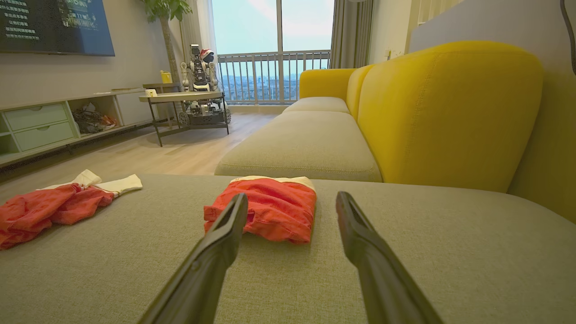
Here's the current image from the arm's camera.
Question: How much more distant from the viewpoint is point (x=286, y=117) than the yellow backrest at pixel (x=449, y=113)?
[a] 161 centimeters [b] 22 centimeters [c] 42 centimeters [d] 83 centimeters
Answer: d

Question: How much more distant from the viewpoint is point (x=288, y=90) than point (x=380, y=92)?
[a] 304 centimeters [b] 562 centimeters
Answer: a

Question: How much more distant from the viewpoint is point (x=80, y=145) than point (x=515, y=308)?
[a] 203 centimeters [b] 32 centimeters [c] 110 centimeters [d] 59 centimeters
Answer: a

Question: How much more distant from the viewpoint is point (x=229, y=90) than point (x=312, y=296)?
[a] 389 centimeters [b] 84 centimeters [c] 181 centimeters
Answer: a

